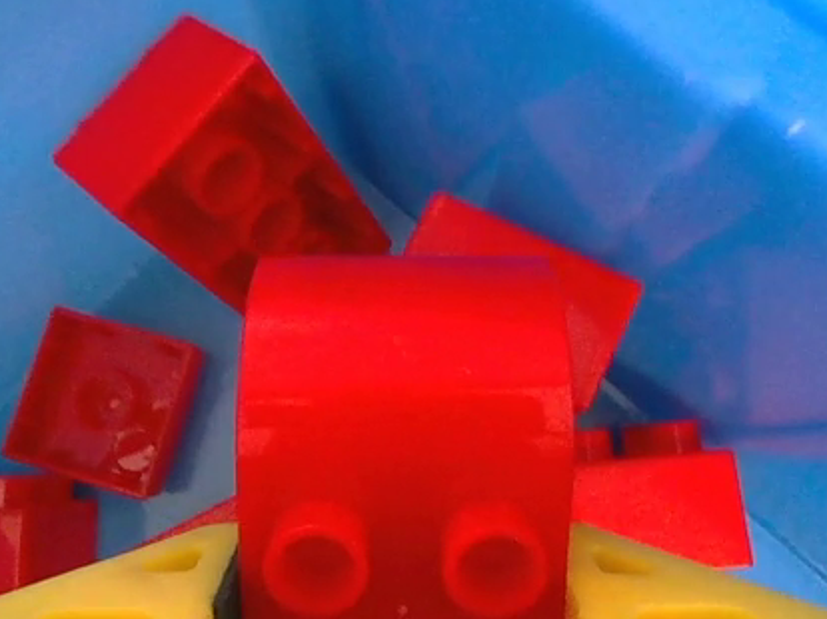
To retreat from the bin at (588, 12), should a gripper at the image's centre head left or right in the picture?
left

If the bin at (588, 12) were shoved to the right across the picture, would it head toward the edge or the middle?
the edge

